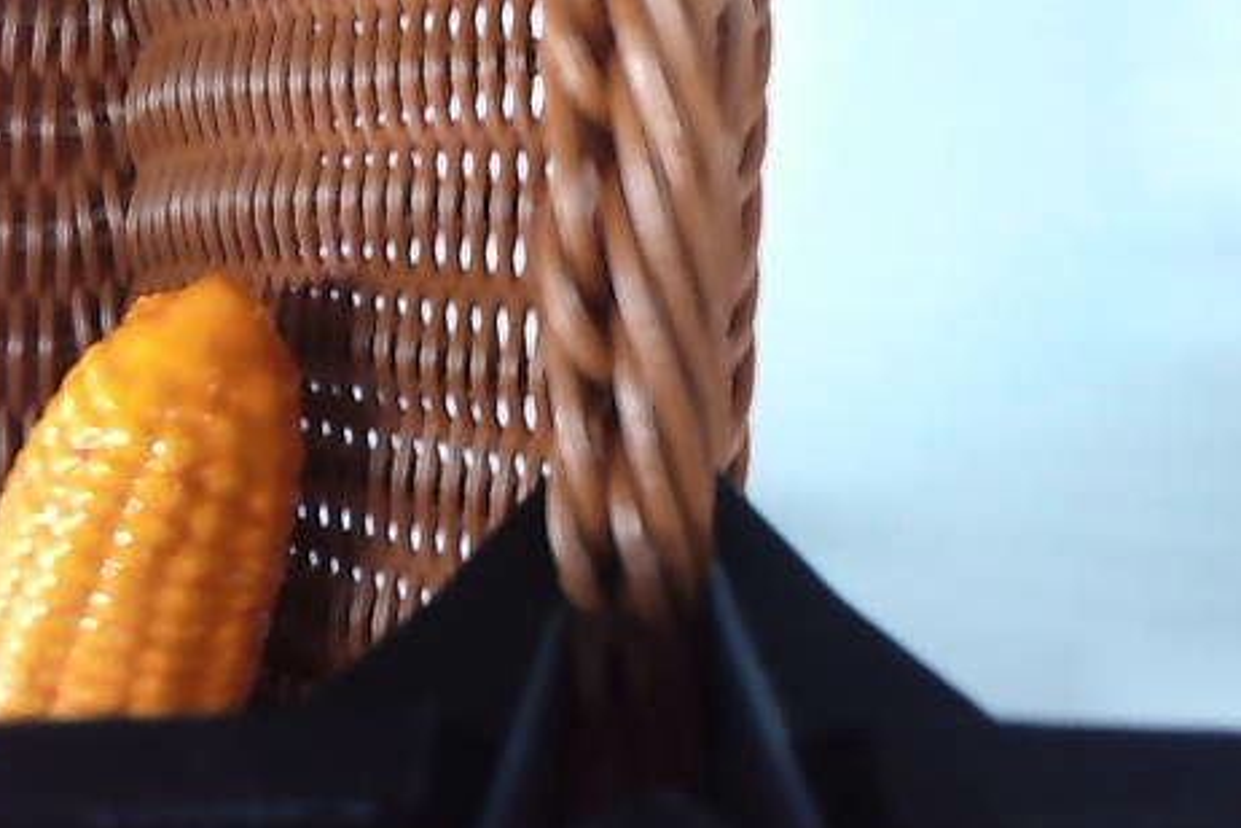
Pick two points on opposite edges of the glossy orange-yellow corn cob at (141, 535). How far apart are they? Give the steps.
Physical span ≈ 4.6 cm
Endpoints: (7, 485), (274, 584)
Span in the image = √((274 - 7)² + (584 - 485)²) = 285 px
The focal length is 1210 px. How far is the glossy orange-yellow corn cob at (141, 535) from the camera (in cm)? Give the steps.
Depth = focal length × physical span / span in the image = 1210 × 4.6 / 285 = 19.5 cm
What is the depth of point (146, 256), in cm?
25.1
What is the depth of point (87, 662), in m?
0.184
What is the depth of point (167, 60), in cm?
24.7
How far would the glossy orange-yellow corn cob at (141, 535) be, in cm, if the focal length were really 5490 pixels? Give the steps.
Depth = focal length × physical span / span in the image = 5490 × 4.6 / 285 = 88.6 cm
